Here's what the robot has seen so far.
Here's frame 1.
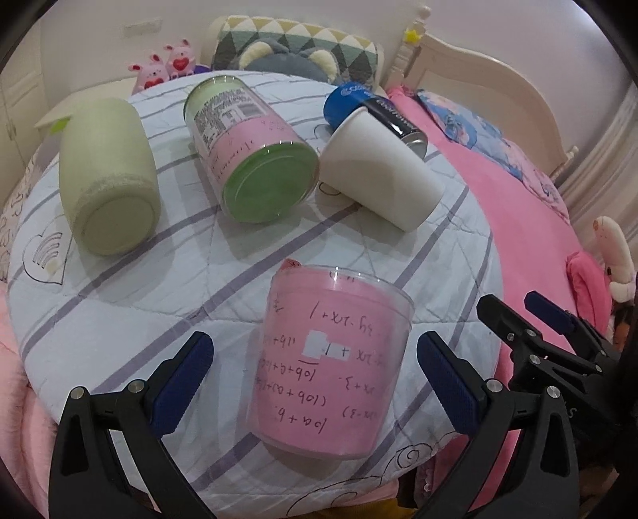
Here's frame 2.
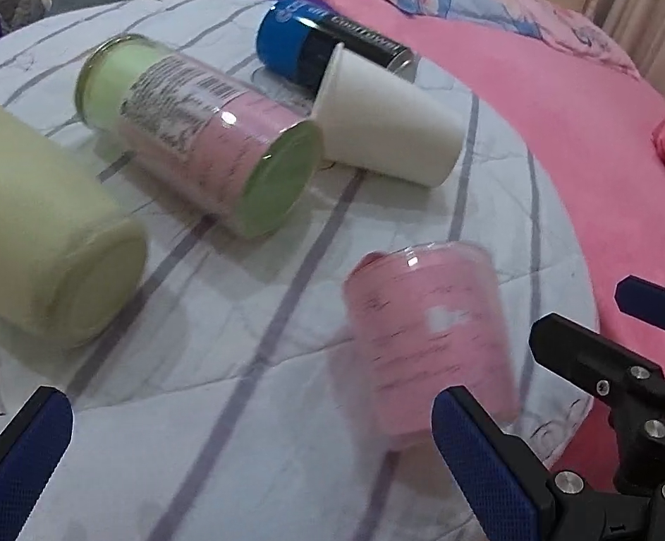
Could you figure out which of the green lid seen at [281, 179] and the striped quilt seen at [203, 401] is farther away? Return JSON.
{"answer": "green lid"}
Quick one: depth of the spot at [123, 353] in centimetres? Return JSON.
{"answer_cm": 16.3}
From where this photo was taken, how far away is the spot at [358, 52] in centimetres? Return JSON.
{"answer_cm": 27.1}
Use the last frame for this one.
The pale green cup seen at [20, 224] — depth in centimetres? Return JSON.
{"answer_cm": 11.9}
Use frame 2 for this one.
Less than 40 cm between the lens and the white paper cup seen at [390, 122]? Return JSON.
{"answer": true}
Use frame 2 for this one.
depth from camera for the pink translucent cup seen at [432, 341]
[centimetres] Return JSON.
{"answer_cm": 14.8}
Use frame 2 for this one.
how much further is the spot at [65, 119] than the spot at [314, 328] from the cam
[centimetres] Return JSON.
{"answer_cm": 4.4}
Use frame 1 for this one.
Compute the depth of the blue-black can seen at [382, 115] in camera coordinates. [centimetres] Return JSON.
{"answer_cm": 19.6}
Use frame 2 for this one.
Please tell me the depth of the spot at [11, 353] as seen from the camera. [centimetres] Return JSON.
{"answer_cm": 14.5}
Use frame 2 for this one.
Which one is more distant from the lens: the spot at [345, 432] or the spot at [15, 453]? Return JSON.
{"answer": "spot at [345, 432]"}
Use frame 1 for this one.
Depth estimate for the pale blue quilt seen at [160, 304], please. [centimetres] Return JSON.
{"answer_cm": 11.7}
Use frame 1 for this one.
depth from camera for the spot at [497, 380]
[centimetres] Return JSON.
{"answer_cm": 6.3}
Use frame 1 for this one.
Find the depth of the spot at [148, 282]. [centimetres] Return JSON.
{"answer_cm": 12.1}
